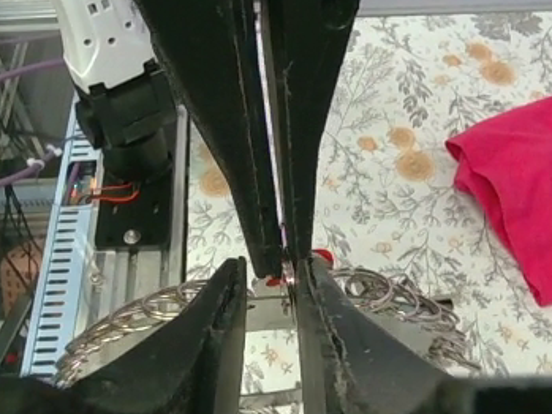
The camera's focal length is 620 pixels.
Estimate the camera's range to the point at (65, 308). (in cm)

54.6

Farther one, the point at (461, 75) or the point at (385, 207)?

point at (461, 75)

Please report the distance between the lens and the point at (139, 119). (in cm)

52.5

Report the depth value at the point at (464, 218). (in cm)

60.1

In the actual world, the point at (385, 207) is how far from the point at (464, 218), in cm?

7.7

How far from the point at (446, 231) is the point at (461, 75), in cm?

22.4

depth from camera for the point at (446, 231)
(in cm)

59.3

